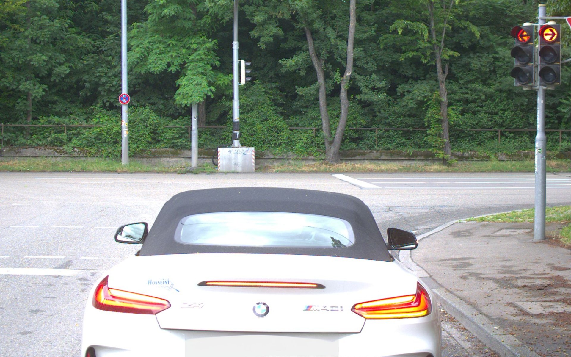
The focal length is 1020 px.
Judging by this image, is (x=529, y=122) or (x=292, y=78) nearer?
(x=529, y=122)

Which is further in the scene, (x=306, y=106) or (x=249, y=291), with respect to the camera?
(x=306, y=106)

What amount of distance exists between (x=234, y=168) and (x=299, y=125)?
4.65 meters

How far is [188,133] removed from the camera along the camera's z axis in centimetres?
4118

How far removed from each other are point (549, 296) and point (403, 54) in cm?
3134

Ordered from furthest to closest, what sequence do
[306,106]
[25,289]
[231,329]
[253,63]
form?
[306,106], [253,63], [25,289], [231,329]

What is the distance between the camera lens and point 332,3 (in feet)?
135

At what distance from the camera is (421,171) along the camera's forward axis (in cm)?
3918

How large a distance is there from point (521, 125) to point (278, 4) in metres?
11.0

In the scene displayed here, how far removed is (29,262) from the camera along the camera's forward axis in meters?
13.0

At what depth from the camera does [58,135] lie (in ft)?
135

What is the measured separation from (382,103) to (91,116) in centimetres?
1216

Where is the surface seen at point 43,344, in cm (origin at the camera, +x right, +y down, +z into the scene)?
(-189, 133, 803)

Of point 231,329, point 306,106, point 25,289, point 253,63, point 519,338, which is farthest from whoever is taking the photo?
point 306,106

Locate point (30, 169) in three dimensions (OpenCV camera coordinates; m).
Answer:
(-9.64, -0.22, 38.84)

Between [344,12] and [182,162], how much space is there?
8.72 m

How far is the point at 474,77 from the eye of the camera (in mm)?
41414

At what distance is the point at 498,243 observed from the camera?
15.4 m

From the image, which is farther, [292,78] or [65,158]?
[292,78]

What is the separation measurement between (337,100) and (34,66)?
509 inches

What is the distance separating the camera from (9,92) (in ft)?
143

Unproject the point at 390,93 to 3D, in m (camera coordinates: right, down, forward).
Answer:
(4.37, -3.31, 41.83)

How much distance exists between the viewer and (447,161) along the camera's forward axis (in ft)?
134
